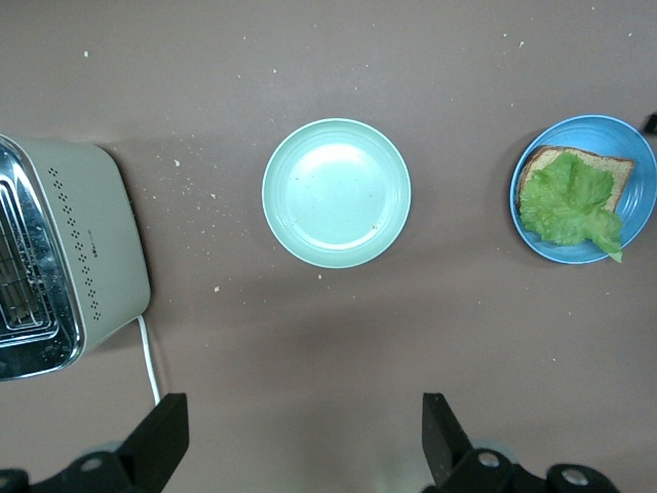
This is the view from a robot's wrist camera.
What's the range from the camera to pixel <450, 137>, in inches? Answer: about 21.2in
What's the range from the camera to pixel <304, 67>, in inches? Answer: about 20.5in
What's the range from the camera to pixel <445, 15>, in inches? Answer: about 20.1in
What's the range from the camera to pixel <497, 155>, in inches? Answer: about 21.4in
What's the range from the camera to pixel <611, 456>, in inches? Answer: about 24.6in
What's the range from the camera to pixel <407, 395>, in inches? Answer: about 23.9in
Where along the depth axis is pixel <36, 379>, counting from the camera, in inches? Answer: about 23.7in
